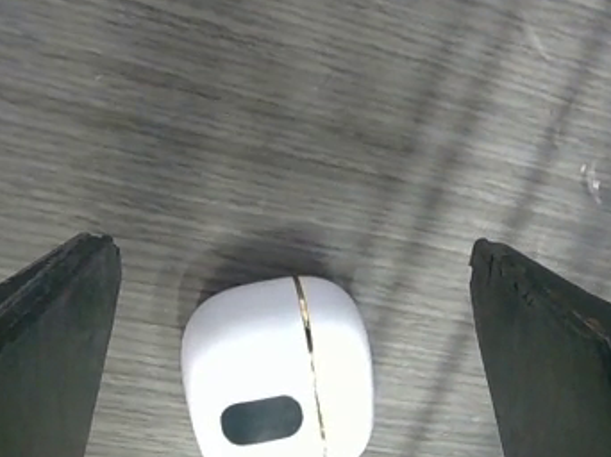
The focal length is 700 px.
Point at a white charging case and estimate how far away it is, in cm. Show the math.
Position in the image: (274, 350)
Edges: (186, 401), (370, 364)
Size in pixels = sqrt((370 - 186)^2 + (401 - 364)^2) = 188 px
Real size: about 4.5 cm
Depth = focal length * real size / size in pixels = 700 * 4.5 / 188 = 16.8 cm
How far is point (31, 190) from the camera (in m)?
0.163
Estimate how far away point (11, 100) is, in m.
0.156
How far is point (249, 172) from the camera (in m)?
0.170
